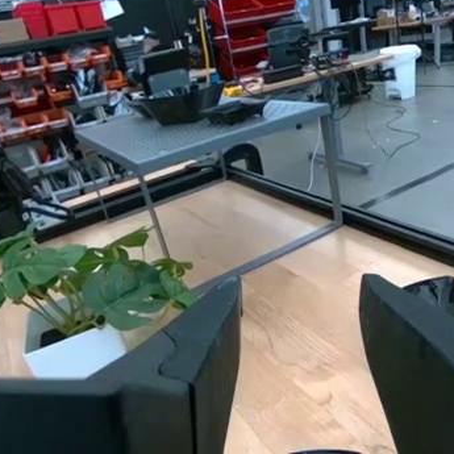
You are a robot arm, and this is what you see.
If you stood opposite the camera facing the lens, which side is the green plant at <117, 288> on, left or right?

right

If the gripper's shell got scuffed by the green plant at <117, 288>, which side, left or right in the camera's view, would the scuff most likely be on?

left

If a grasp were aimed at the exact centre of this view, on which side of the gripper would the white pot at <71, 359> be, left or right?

left

